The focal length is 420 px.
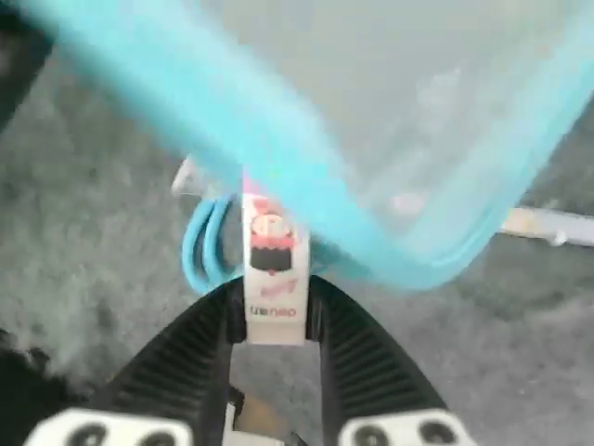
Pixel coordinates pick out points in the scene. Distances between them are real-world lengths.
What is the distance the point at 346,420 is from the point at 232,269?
5.34 inches

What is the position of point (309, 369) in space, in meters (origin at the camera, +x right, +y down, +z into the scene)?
(0.001, 0.080, 0.231)

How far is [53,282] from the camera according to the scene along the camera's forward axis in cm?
21.0

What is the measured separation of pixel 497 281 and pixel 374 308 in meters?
0.06

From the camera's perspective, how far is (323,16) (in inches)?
6.41

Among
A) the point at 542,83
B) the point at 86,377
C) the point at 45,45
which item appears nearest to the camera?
the point at 45,45

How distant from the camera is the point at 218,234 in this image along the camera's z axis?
199 mm

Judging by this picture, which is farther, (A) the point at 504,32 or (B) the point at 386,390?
(A) the point at 504,32

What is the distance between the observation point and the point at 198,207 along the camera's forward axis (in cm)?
19.2

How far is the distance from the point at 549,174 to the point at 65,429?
19.9 cm

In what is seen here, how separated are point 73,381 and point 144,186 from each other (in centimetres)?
12.5

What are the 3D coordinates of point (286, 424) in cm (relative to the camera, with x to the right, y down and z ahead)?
(-1.2, 11.7, 24.5)

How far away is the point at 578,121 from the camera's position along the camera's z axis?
0.590 feet

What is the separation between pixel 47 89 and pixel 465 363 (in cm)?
24.1

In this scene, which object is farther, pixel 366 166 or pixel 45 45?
pixel 366 166

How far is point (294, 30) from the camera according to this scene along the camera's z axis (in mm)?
164

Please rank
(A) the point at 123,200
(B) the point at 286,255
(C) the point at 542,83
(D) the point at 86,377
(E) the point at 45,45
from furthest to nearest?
1. (D) the point at 86,377
2. (A) the point at 123,200
3. (C) the point at 542,83
4. (B) the point at 286,255
5. (E) the point at 45,45

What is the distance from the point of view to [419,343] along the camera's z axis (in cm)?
22.3

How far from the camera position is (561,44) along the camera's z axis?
16.4 centimetres

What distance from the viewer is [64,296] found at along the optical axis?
0.21 m

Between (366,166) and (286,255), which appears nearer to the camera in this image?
(286,255)

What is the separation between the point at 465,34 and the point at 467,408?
19.8cm

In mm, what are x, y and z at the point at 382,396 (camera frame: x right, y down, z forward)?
(15, 35, 85)
